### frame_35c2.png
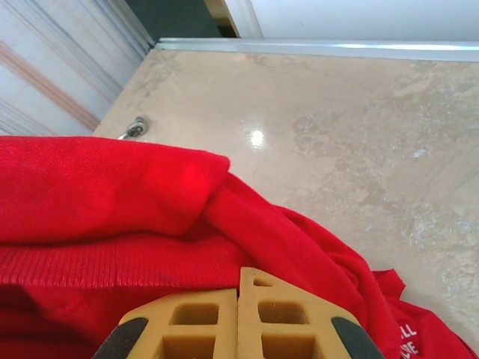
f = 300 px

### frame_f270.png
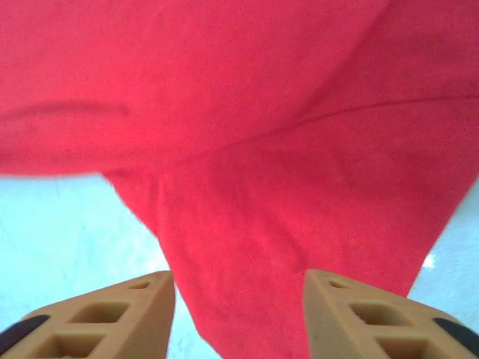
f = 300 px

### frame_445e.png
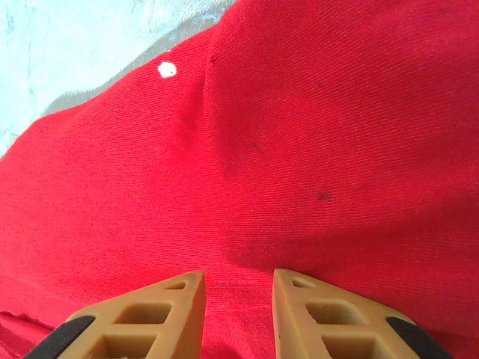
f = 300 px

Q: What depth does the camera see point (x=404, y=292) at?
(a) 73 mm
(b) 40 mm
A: a
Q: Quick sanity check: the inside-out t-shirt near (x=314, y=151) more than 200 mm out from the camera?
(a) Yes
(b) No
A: b
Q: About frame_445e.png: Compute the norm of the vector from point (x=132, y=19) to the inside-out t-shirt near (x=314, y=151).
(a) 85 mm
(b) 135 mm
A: a
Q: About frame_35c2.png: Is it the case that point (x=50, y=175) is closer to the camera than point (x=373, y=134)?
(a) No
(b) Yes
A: b
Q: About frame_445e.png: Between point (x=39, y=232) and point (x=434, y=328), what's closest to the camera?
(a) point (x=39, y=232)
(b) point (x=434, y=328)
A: b
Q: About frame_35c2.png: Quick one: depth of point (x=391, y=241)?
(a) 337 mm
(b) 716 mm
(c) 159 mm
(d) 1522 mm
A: a
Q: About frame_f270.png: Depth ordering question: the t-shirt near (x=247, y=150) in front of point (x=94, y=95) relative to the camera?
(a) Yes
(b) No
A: a
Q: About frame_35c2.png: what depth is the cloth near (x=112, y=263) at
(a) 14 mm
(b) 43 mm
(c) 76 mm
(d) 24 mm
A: c
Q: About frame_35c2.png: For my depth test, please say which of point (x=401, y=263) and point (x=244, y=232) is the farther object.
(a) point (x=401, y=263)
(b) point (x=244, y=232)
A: a
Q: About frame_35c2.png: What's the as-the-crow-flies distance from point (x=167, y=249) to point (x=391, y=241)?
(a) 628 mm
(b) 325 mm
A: b
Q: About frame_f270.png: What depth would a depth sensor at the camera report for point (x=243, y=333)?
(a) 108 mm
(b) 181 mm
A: b
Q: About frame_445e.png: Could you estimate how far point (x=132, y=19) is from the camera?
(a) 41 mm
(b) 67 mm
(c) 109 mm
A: c
